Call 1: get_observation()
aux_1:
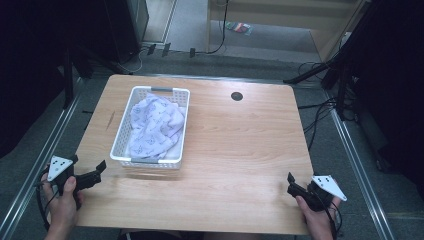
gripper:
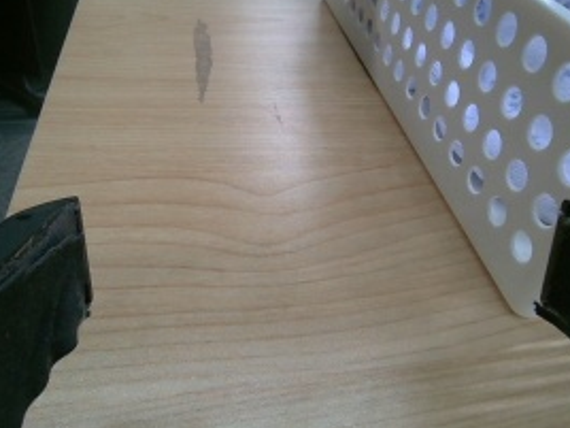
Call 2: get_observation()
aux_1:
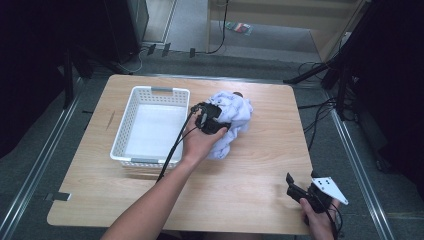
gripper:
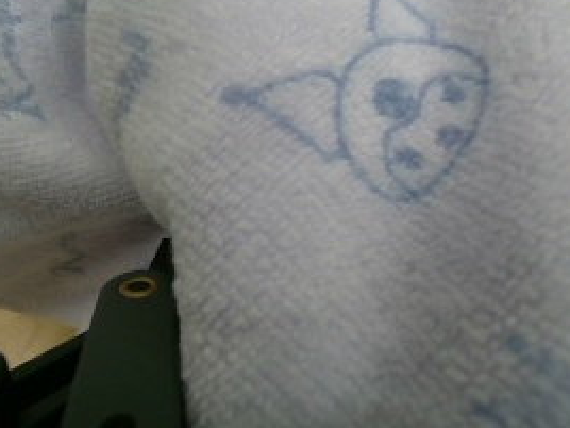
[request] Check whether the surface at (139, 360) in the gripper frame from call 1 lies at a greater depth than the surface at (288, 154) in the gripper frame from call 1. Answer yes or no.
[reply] No
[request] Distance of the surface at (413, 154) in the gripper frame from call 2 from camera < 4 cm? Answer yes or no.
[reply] No
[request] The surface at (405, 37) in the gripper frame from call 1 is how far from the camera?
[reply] Approx. 20.2 cm
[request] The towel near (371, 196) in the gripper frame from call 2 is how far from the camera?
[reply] Approx. 6.2 cm
